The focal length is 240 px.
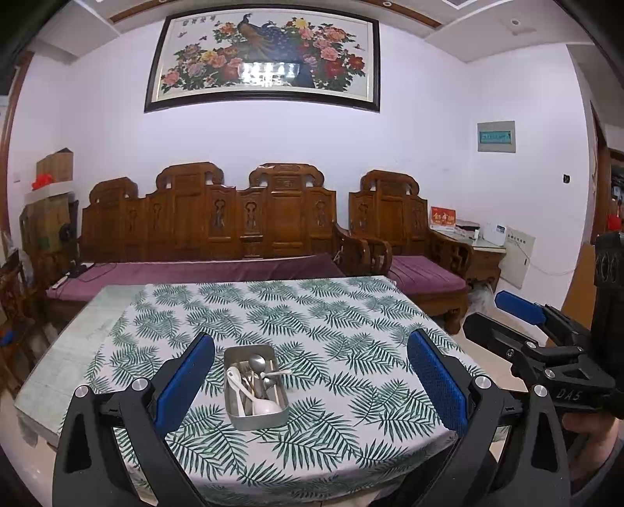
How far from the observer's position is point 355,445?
35.6 cm

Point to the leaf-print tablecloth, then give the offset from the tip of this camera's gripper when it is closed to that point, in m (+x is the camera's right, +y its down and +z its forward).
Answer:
(332,332), offset (0.062, 0.169, 0.580)

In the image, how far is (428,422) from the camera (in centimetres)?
38.8

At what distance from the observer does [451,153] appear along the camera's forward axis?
176.0 cm

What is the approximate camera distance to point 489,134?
150.3cm

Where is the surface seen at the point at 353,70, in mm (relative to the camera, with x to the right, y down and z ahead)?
(321, -1506, 1385)

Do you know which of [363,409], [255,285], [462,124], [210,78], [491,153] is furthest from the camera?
[462,124]

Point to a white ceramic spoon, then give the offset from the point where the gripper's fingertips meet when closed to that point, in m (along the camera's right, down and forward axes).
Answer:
[261, 406], offset (-0.100, 0.248, 0.285)

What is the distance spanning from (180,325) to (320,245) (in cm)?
118.4

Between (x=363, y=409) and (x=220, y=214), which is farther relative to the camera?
(x=220, y=214)

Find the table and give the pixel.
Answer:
(78, 351)

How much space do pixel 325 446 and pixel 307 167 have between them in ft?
5.32

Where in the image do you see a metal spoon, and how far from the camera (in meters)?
(257, 363), 0.537 meters

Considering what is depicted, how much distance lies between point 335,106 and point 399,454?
1.93m

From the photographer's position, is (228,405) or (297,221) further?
(297,221)

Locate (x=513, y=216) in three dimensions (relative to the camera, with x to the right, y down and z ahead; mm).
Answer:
(1663, -401, 1422)

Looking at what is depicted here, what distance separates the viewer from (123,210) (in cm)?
137.7

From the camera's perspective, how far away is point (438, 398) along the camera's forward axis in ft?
0.26

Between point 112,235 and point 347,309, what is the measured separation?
1804 millimetres

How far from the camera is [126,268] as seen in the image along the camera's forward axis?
1316 mm

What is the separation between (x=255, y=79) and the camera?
1.31 m
